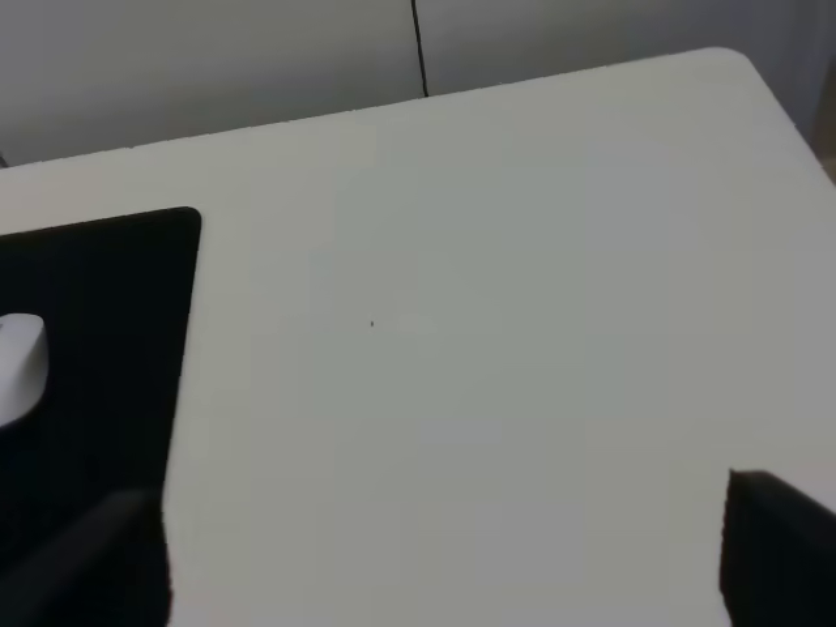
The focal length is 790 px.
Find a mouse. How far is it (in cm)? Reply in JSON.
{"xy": [24, 355], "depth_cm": 50.8}
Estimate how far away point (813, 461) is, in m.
0.430
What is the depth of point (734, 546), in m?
0.116
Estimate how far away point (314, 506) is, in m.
0.448
